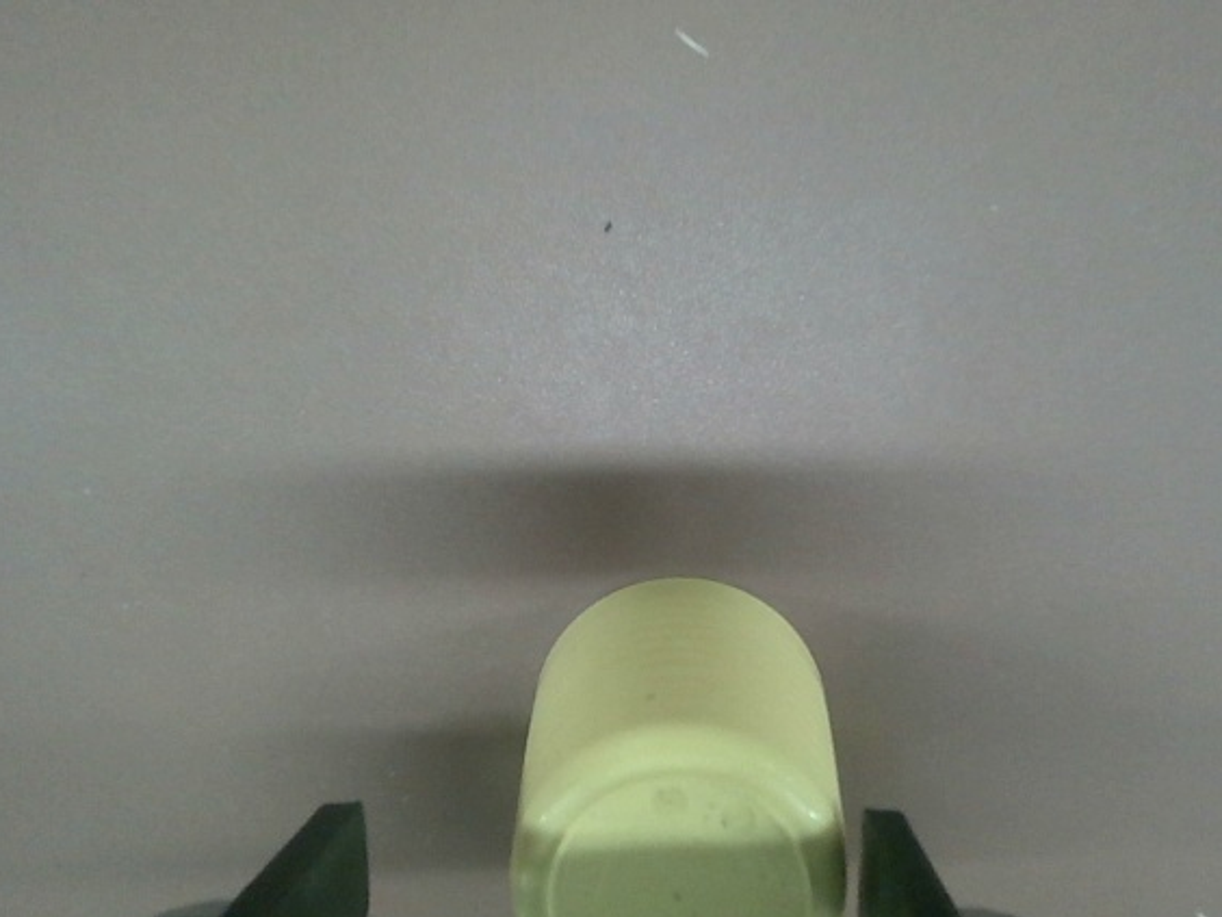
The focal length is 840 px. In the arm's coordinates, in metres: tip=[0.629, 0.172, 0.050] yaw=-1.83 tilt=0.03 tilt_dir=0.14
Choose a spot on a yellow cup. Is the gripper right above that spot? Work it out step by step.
Yellow cup: at (679, 846)
Going straight down, the gripper lands at: (621, 829)
Error right in the image ~ 0.012 m
Error up in the image ~ 0.010 m (measured in the arm's xy plane; from this camera angle, the point appears below the landing spot)
Image right, in the arm's axes = (cos(yaw), sin(yaw)) = (cos(-1.83), sin(-1.83)) = (-0.256, -0.967)
Image up, in the arm's axes = (-sin(yaw), cos(yaw)) = (0.967, -0.256)
Move = error right * image right + error up * image up = 0.012 * (-0.256, -0.967) + 0.010 * (0.967, -0.256) = (0.007, -0.014) m
New position = tip + move = (0.629, 0.172) + (0.007, -0.014) = (0.636, 0.158) m
Distance to move = sqrt(0.007**2 + (-0.014)**2) = 0.016 m
Lined up (within 0.02 m)? 0.016 < 0.02, so yes
